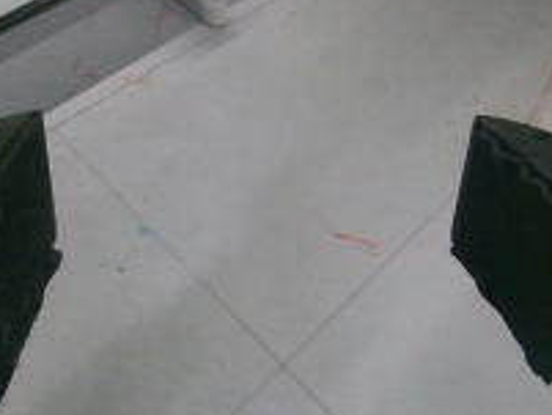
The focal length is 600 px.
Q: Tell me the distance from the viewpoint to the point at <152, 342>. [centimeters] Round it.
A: 14 cm.
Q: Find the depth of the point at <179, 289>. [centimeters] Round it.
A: 15 cm.
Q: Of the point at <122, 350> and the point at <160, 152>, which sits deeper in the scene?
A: The point at <160, 152>.
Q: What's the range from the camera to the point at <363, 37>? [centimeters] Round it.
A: 21 cm.
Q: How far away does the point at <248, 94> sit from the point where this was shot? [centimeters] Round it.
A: 19 cm.
